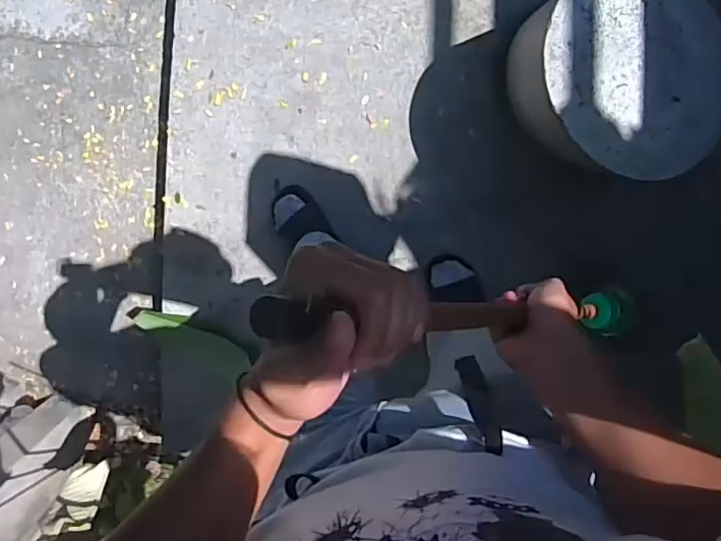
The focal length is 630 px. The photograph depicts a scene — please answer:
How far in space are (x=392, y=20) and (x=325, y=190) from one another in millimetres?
428

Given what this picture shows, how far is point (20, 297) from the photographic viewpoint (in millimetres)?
1740

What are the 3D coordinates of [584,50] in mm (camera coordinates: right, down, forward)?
(403, -369, 998)

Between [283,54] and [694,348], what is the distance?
108.2cm

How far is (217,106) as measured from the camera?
1.42 meters

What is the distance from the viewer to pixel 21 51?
156.0cm

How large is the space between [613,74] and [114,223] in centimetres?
133.8

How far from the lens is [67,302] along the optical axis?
1.75 m

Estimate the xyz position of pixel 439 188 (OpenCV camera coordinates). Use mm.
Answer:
(184, -186, 1426)

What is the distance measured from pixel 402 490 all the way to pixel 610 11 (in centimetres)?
91.7

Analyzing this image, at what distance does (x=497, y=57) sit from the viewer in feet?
4.51

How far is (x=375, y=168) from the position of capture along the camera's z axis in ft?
4.70

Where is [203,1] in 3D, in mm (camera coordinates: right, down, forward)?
(-365, -641, 1362)

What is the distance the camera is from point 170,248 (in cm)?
150.2

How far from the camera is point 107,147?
159.6 centimetres

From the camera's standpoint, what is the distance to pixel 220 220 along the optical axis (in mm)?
1460

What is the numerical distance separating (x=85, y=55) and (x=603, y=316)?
1.47 m
